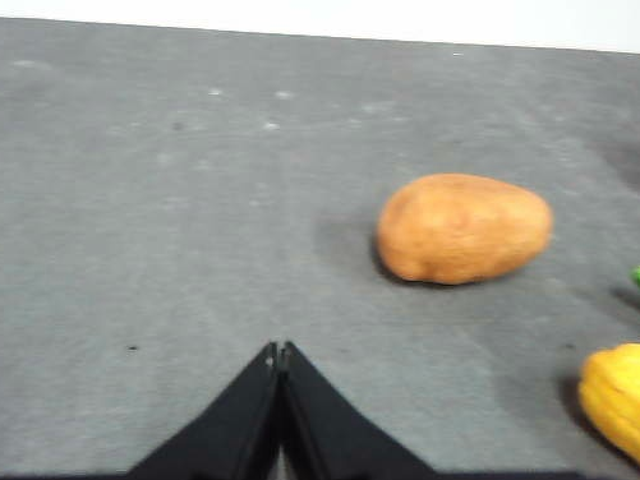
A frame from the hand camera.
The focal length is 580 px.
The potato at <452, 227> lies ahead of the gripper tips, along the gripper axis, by 16.5 cm.
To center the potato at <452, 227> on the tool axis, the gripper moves 8.8 cm right and 2.4 cm down.
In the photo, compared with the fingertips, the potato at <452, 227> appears higher.
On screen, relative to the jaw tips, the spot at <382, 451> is lower.
